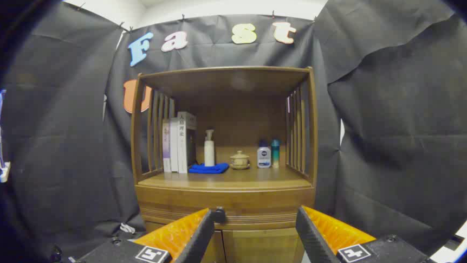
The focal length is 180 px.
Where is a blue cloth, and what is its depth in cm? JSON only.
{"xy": [198, 169], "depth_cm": 68.0}
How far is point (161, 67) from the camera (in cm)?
106.8
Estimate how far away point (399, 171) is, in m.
0.55
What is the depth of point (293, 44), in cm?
116.9
